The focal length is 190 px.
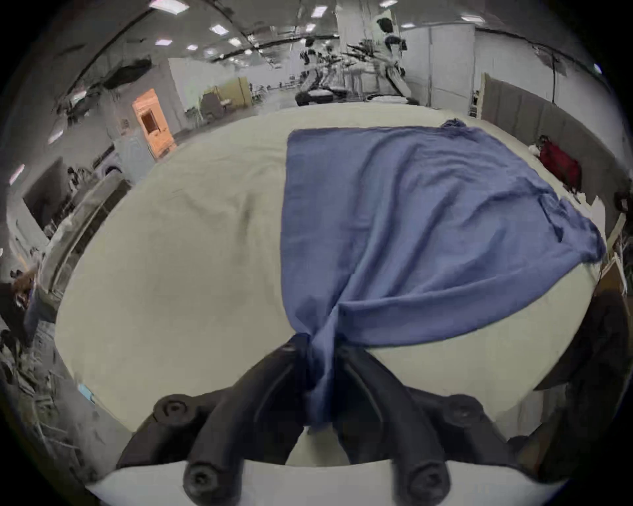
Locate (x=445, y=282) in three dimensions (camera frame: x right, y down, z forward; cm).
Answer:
(11.1, 2.5, 13.6)

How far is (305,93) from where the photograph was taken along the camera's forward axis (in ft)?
8.512

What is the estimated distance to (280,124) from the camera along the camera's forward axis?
0.515 m

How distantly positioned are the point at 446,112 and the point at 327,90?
3.080 meters

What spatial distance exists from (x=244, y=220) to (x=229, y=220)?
2.2 cm

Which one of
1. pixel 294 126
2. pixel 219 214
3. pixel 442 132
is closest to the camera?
pixel 219 214

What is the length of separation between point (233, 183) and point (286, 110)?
2.343 ft

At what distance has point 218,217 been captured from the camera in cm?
22.4

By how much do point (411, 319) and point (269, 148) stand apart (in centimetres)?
39.6

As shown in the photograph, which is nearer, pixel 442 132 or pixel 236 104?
pixel 442 132

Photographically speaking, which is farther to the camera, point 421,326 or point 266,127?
point 266,127

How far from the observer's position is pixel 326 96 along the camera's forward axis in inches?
103.72

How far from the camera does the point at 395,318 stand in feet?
0.429

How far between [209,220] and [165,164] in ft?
2.046

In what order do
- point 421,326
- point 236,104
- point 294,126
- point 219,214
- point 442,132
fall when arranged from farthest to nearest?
1. point 236,104
2. point 294,126
3. point 442,132
4. point 219,214
5. point 421,326

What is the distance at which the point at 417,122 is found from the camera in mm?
450

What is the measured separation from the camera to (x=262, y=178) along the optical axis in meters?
0.268

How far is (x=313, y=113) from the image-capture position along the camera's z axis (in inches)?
22.61

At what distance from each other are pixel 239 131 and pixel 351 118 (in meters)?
0.400

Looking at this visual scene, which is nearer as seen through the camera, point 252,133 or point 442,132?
point 442,132

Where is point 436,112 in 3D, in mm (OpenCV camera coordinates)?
(601, -712, 636)

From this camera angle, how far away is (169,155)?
2.057ft

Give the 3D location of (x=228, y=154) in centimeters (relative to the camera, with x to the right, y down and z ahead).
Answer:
(-21.2, -23.8, 37.9)
